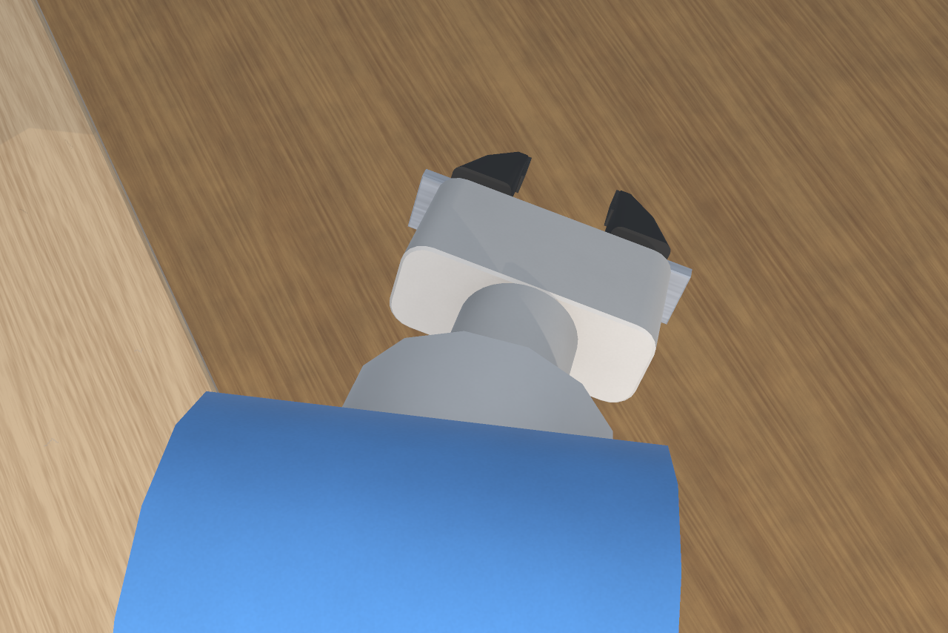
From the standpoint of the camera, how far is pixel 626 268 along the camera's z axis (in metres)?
0.392

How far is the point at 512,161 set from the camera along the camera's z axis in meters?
0.434

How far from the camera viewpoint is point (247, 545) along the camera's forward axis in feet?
0.791

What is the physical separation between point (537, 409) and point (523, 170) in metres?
0.169

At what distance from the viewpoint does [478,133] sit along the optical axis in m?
1.540

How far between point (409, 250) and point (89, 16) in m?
1.405

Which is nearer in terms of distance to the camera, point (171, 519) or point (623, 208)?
point (171, 519)

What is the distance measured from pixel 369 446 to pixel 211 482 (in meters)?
0.036

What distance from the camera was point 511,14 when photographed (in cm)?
162.1

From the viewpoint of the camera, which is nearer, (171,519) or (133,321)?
(171,519)

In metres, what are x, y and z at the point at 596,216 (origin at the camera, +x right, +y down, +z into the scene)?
(0.161, -0.131, 1.490)

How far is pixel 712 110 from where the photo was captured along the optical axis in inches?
61.38

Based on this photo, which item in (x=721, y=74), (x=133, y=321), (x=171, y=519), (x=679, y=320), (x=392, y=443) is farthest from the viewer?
(x=721, y=74)

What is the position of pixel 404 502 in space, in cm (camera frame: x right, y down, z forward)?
(-1.5, 4.1, 24.9)

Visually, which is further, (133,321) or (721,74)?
(721,74)

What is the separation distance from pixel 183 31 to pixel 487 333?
4.543 ft

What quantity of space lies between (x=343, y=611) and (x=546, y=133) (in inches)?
53.07

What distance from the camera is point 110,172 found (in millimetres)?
599

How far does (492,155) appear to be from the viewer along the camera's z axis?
0.433 m

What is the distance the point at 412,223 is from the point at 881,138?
1.275 meters

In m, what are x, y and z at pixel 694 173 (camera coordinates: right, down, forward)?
(0.295, -0.192, 1.518)

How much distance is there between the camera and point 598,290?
14.91 inches

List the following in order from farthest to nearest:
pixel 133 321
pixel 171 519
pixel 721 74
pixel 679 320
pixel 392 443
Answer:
pixel 721 74, pixel 679 320, pixel 133 321, pixel 392 443, pixel 171 519
